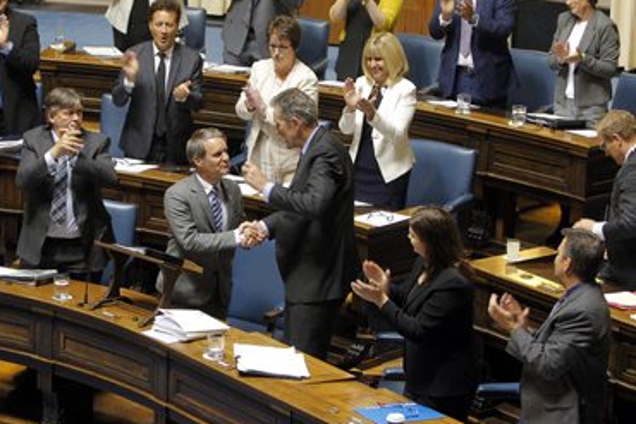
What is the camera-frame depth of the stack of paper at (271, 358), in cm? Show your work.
Edges: (235, 358), (306, 364)
Actual span across the line of sight ≈ 26.8 cm
Span in the image = sqrt((306 - 235)^2 + (364 - 358)^2) = 71 px
Focal length ≈ 2560 px
Distance from the camera = focal length * actual span / span in the image = 2560 * 26.8 / 71 = 966.3 cm
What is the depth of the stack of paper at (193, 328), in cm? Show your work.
Edges: (151, 326), (229, 326)
Actual span across the line of sight ≈ 30.9 cm
Span in the image = 229 - 151 = 78 px
Distance from the camera = focal length * actual span / span in the image = 2560 * 30.9 / 78 = 1014.2 cm
